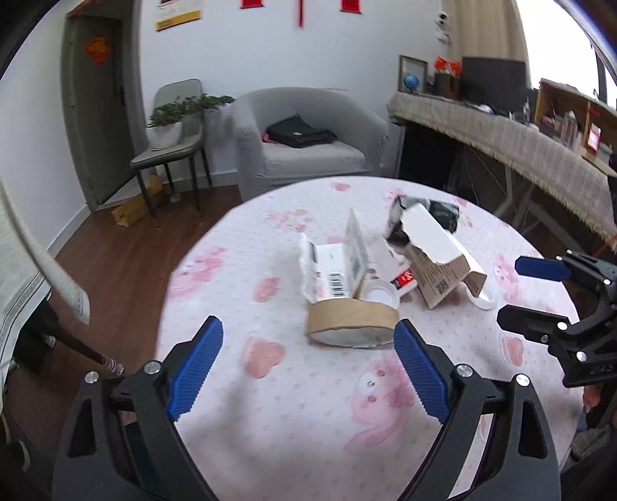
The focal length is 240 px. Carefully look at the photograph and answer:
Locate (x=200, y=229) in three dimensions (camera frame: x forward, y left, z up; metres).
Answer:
(1.185, 0.574, 0.137)

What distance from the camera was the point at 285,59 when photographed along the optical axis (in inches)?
43.41

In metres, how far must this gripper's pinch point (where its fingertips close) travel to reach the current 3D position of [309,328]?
0.022

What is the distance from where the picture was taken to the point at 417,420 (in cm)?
11.0

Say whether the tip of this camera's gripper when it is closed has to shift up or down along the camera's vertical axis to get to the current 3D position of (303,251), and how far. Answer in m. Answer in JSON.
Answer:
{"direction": "up", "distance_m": 0.038}

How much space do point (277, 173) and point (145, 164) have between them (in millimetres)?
734

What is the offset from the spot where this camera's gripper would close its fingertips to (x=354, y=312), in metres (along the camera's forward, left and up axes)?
(0.013, -0.030, -0.001)

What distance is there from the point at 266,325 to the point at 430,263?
139mm

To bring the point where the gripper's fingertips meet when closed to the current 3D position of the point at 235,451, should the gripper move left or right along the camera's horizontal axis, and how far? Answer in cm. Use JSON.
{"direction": "left", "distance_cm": 4.1}

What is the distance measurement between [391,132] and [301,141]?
730 millimetres

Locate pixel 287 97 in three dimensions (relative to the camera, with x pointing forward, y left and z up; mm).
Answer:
(1196, 114, 948)

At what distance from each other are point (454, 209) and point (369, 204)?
127mm

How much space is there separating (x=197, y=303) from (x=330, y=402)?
0.428 feet

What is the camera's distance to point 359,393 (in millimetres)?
129

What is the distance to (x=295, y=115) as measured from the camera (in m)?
1.251

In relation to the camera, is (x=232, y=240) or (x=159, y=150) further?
(x=159, y=150)

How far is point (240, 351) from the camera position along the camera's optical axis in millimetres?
151

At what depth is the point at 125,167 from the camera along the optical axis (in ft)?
6.210

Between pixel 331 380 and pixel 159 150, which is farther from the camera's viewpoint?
pixel 159 150

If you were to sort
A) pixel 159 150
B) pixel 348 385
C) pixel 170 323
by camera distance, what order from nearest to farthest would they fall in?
pixel 348 385 < pixel 170 323 < pixel 159 150

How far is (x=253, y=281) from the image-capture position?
8.01 inches

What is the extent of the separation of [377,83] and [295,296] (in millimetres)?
1682

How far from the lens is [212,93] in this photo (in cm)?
116.7

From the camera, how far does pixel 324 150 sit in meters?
1.047

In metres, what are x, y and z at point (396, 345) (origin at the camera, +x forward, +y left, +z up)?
(0.107, -0.045, -0.045)

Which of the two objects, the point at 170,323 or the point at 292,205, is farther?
the point at 292,205

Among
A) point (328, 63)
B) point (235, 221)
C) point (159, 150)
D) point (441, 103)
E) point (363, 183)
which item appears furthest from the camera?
point (328, 63)
